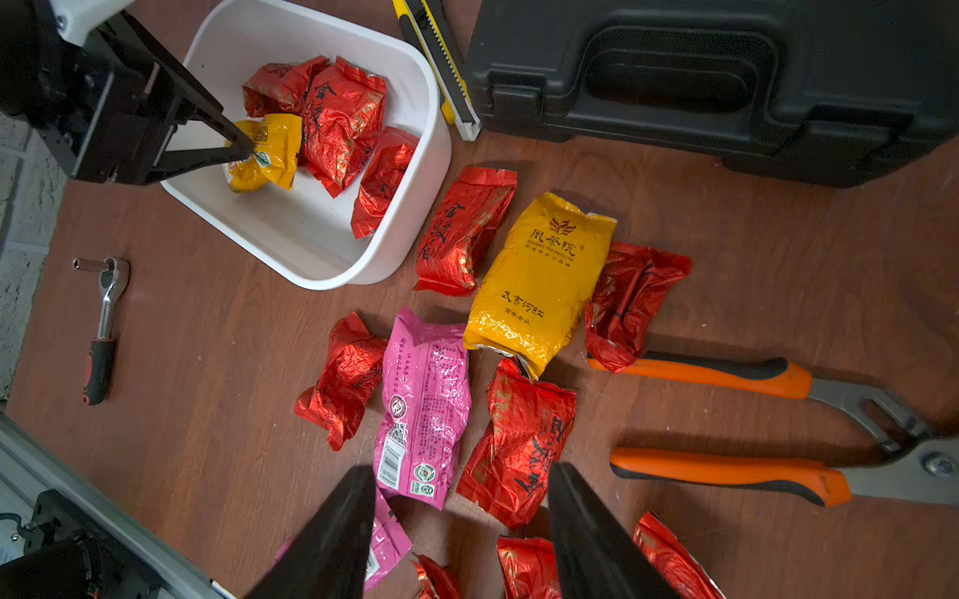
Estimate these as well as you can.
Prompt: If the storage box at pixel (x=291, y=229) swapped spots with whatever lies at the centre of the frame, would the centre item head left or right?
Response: left

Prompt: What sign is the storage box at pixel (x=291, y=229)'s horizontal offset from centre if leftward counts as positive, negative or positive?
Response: positive

